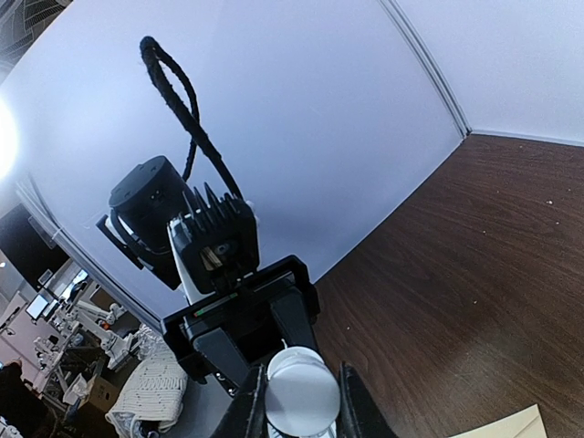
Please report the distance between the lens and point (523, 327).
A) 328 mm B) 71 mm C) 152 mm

A

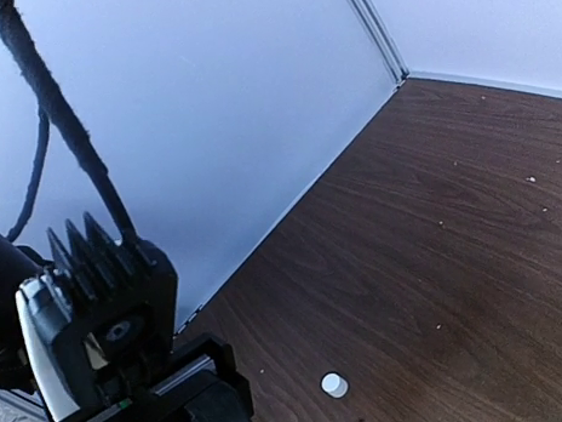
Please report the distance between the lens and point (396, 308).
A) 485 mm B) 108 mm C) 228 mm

A

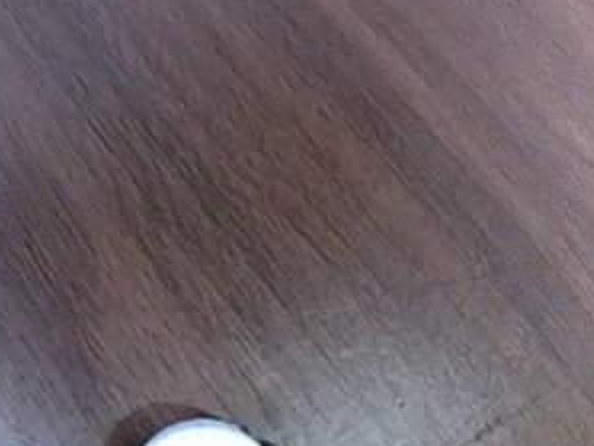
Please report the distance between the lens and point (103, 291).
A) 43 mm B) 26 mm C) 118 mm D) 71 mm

C

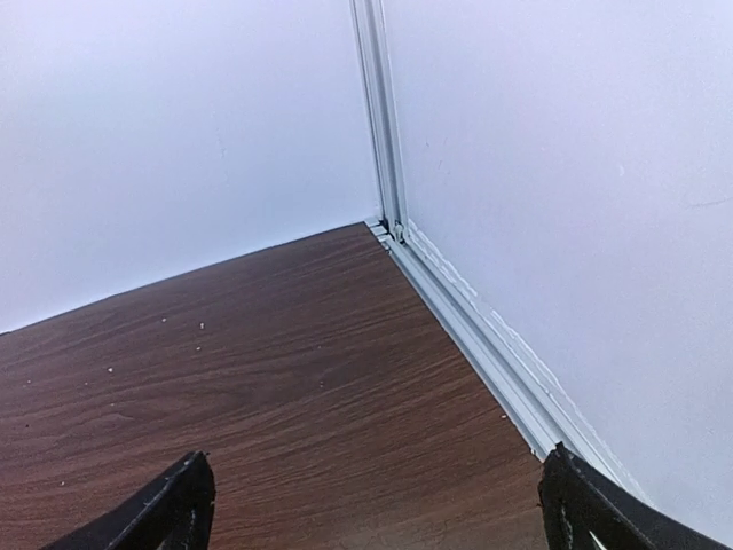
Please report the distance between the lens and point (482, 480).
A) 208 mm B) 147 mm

A

